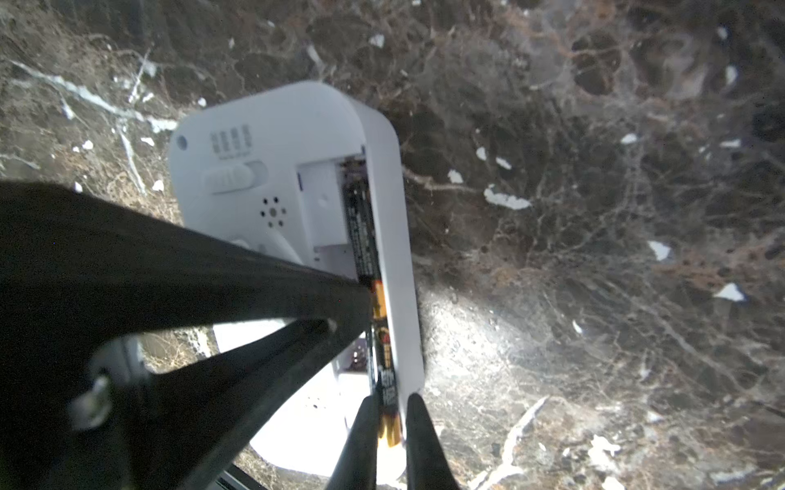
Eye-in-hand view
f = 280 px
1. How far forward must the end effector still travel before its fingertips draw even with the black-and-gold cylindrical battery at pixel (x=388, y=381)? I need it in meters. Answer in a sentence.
In the gripper's forward direction, the gap from the tips to the black-and-gold cylindrical battery at pixel (x=388, y=381) measures 0.007 meters.
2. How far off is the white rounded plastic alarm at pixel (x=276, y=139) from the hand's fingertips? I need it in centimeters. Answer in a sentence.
The distance from the fingertips to the white rounded plastic alarm at pixel (x=276, y=139) is 9.0 centimeters.
